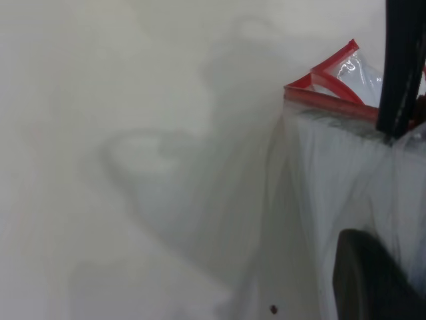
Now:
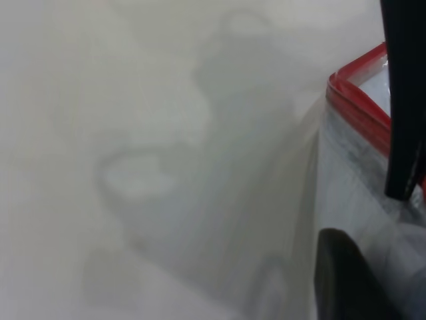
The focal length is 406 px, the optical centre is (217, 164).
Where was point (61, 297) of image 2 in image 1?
[78, 257]
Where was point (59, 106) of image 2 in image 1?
[81, 89]
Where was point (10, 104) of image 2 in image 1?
[36, 84]
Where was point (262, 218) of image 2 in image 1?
[265, 201]
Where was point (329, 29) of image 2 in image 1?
[332, 41]
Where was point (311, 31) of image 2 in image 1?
[315, 41]
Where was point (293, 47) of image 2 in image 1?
[298, 54]
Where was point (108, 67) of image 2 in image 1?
[127, 59]
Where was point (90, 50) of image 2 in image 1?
[112, 42]
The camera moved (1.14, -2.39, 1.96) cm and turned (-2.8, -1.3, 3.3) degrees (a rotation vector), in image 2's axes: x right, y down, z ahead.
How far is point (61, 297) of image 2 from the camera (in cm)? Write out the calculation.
Same point in image 1: (78, 257)
Lens distortion: small
Without the rotation = (78, 257) rotated by (2.8, 1.3, -3.3) degrees = (94, 243)
Disparity in y = 243 - 297 = -54 px
Pixels from centre = 243 - 164 = 79 px
Depth = (focal length × move down - pixels from centre × move ahead) / disparity = (406 × (-2.39) - 79 × 1.96) / (-54) = (-970.34 - 154.84) / (-54) = -1125.18 / (-54) = 20.8 cm
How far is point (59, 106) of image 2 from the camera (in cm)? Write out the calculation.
Same point in image 1: (81, 89)
Lens distortion: small
Without the rotation = (81, 89) rotated by (2.8, 1.3, -3.3) degrees = (85, 77)
Disparity in y = 77 - 106 = -29 px
Pixels from centre = 77 - 164 = -87 px
Depth = (focal length × move down - pixels from centre × move ahead) / disparity = (406 × (-2.39) - (-87) × 1.96) / (-29) = (-970.34 - (-170.52)) / (-29) = -799.82 / (-29) = 27.6 cm
